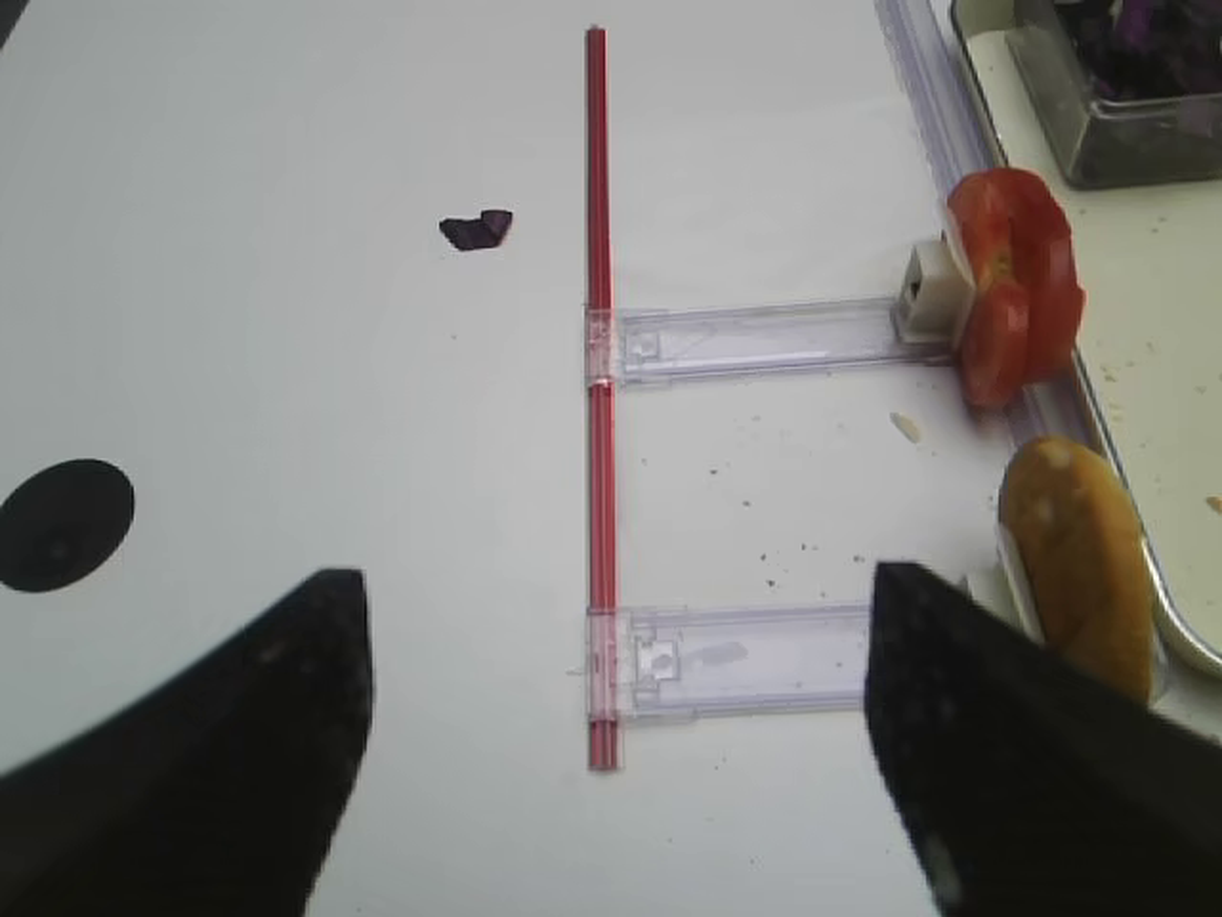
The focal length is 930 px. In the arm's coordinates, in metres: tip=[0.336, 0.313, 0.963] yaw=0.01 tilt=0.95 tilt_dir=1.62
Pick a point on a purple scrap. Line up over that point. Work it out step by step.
Purple scrap: at (478, 230)
Going straight down, the gripper lands at: (650, 866)
Error right in the picture ≈ -0.075 m
Error up in the picture ≈ 0.281 m
Picture right, in the arm's axes = (cos(yaw), sin(yaw)) = (cos(0.01), sin(0.01)) = (1.000, 0.010)
Picture up, in the arm's axes = (-sin(yaw), cos(yaw)) = (-0.010, 1.000)
Move = error right * picture right + error up * picture up = -0.075 * (1.000, 0.010) + 0.281 * (-0.010, 1.000) = (-0.078, 0.280) m
New position = tip + move = (0.336, 0.313) + (-0.078, 0.280) = (0.258, 0.593) m
Distance to move = sqrt((-0.078)^2 + 0.280^2) = 0.291 m
Already lined up (within 0.02 m)? 0.291 >= 0.02, so no
